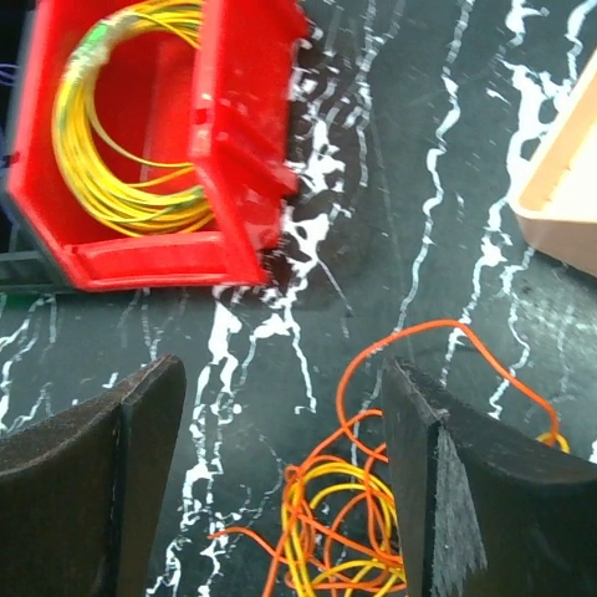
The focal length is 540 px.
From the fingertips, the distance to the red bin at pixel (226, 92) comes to 12.8cm.
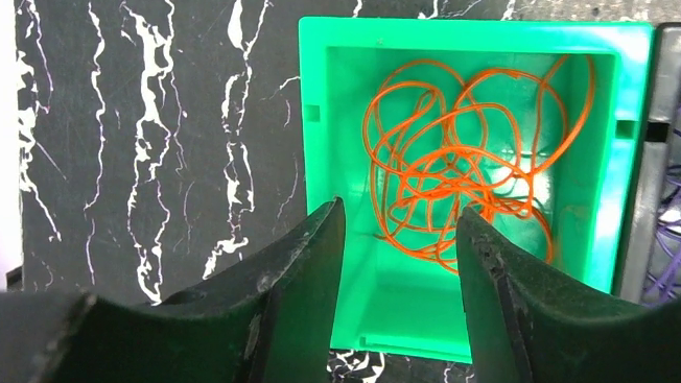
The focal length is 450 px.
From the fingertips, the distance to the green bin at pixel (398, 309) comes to 12.4cm.
